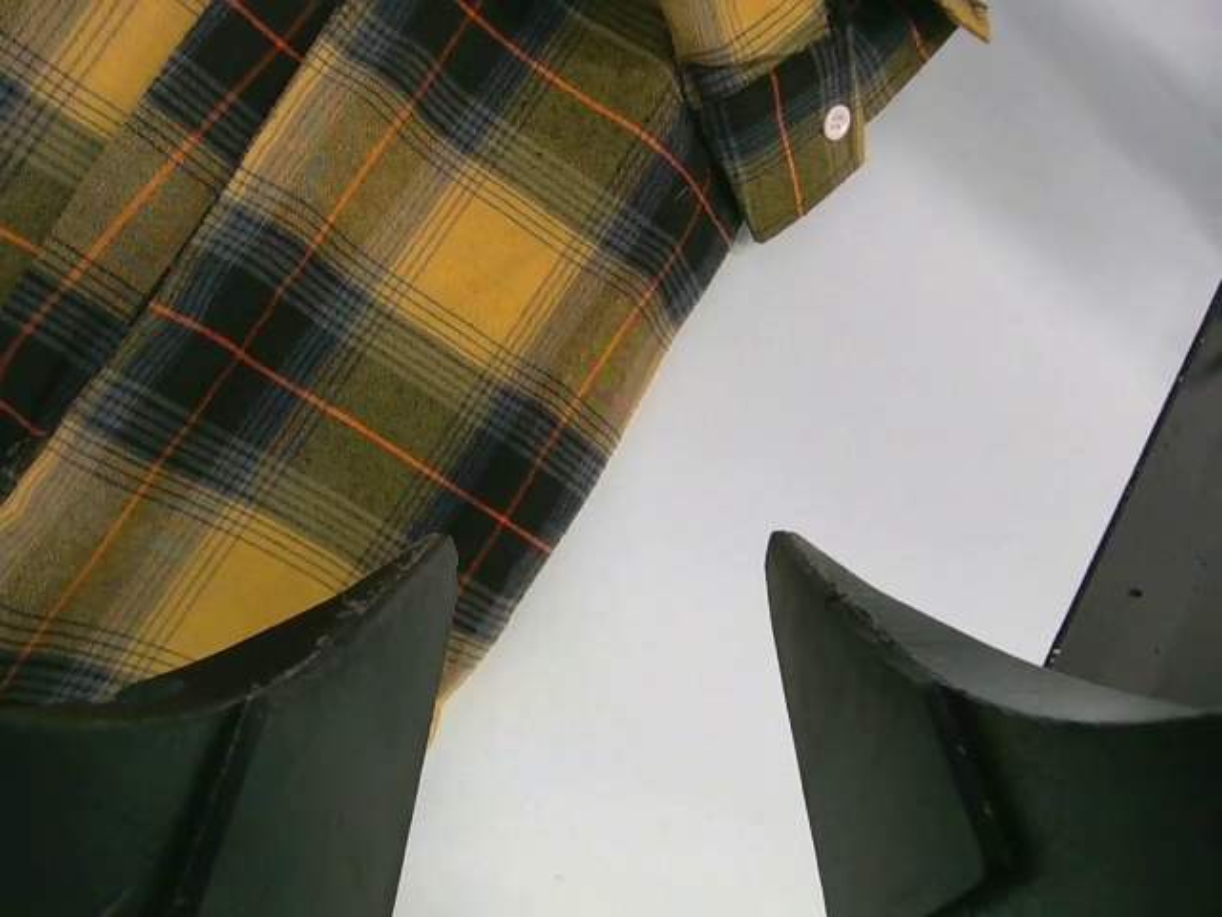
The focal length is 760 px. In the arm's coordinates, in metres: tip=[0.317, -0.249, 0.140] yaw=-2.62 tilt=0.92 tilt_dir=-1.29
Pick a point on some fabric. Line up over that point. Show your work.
Fabric: at (358, 266)
Spot straight below the gripper: (512, 513)
Gap right in the image ≈ -0.048 m
Gap up in the image ≈ 0.081 m
Image right, in the arm's axes = (cos(yaw), sin(yaw)) = (cos(-2.62), sin(-2.62)) = (-0.867, -0.498)
Image up, in the arm's axes = (-sin(yaw), cos(yaw)) = (0.498, -0.867)
Move = gap right × image right + gap up × image up = -0.048 × (-0.867, -0.498) + 0.081 × (0.498, -0.867) = (0.082, -0.046) m
Target = tip + move = (0.317, -0.249) + (0.082, -0.046) = (0.399, -0.295) m
Length of the move = √(0.082² + (-0.046)²) = 0.094 m
Already lined up (within 0.02 m)? 0.094 ≥ 0.02, so no
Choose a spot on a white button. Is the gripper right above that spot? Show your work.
White button: at (837, 119)
Spot straight below the gripper: (512, 513)
Gap right in the image ≈ 0.125 m
Gap up in the image ≈ 0.146 m
Image right, in the arm's axes = (cos(yaw), sin(yaw)) = (cos(-2.62), sin(-2.62)) = (-0.867, -0.498)
Image up, in the arm's axes = (-sin(yaw), cos(yaw)) = (0.498, -0.867)
Move = gap right × image right + gap up × image up = 0.125 × (-0.867, -0.498) + 0.146 × (0.498, -0.867) = (-0.036, -0.189) m
Target = tip + move = (0.317, -0.249) + (-0.036, -0.189) = (0.281, -0.438) m
Length of the move = √((-0.036)² + (-0.189)²) = 0.192 m
Lined up (within 0.02 m)? 0.192 ≥ 0.02, so no
